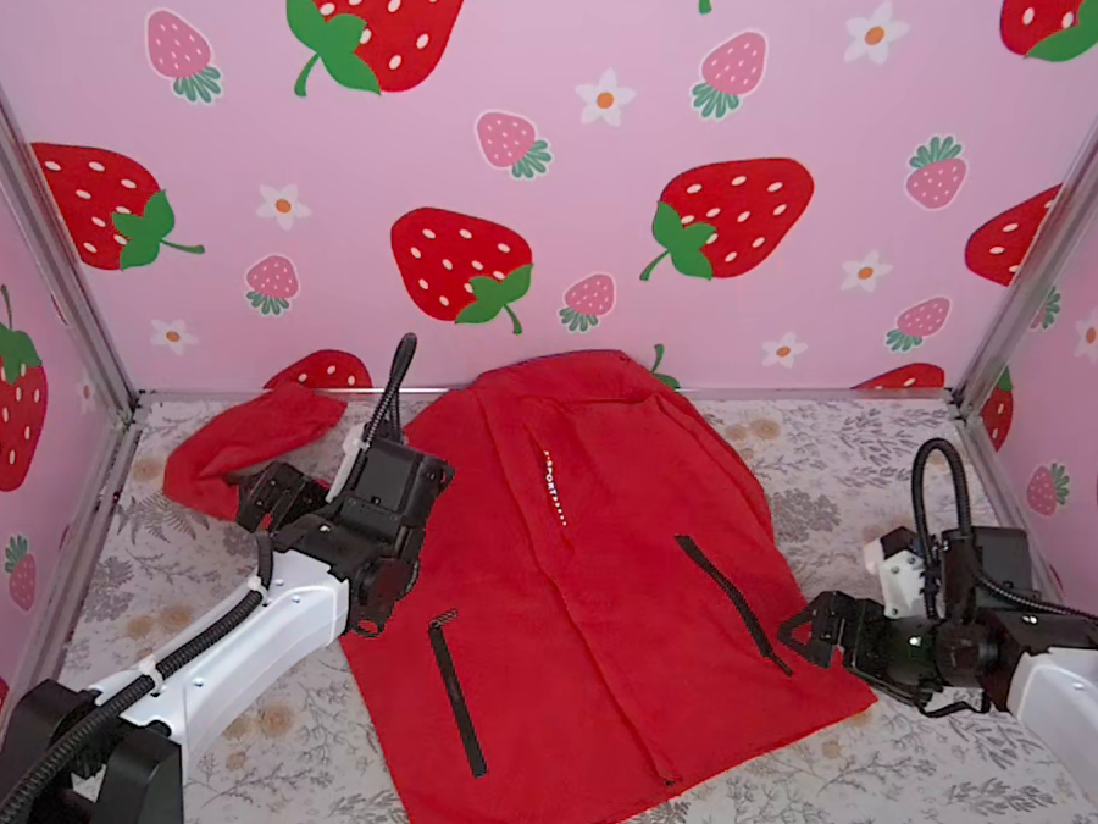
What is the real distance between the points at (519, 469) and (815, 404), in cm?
44.3
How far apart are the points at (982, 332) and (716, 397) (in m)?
0.359
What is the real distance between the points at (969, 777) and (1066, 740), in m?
0.389
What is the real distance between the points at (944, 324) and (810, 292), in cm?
19.9
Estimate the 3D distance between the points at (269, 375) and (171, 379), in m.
0.135
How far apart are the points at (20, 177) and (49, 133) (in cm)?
5.8
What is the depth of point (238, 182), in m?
1.026
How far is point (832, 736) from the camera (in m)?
0.925
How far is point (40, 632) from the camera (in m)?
1.053
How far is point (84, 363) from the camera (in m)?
1.177
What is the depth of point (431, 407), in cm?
114.0
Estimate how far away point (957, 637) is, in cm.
66.4
